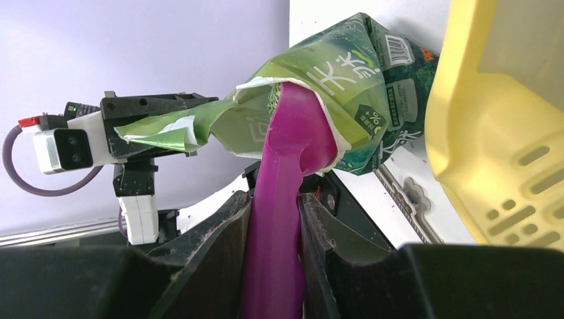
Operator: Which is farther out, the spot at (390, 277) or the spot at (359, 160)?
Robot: spot at (359, 160)
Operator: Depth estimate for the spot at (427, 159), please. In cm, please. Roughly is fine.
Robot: 31
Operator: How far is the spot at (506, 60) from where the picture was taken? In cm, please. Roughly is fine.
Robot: 14
